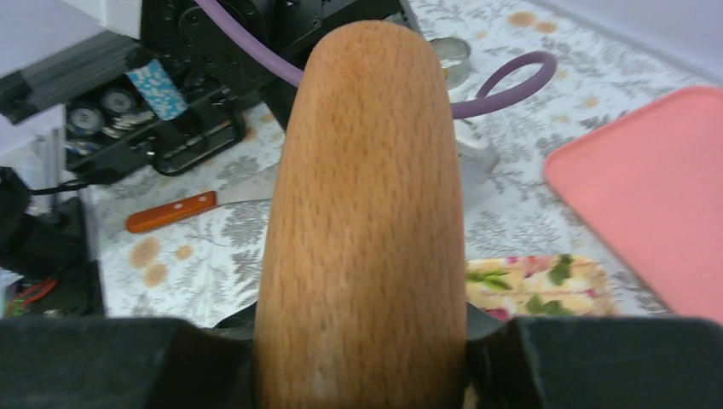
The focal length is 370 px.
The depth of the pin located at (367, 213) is 0.06 m.
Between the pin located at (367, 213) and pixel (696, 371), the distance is 0.04 m.
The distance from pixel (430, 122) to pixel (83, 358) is 0.06 m.
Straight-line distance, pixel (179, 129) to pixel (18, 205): 0.19 m.
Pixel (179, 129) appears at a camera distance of 0.50 m.
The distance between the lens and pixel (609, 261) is 0.33 m.
